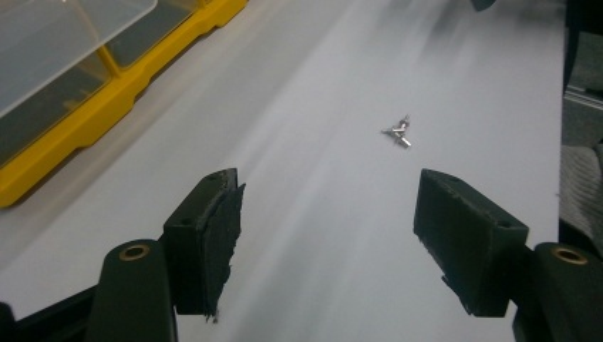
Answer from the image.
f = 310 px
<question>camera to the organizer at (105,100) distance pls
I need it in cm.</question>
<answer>About 25.9 cm.</answer>
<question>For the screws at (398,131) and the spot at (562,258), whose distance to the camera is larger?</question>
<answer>It would be the screws at (398,131).</answer>
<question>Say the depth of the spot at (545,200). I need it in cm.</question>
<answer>Somewhere near 24.4 cm.</answer>
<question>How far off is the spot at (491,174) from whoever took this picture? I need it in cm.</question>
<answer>The spot at (491,174) sits about 25.6 cm away.</answer>
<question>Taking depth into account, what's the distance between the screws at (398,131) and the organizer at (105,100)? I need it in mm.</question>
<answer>approx 254 mm</answer>
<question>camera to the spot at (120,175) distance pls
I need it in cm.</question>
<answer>24.9 cm from the camera.</answer>
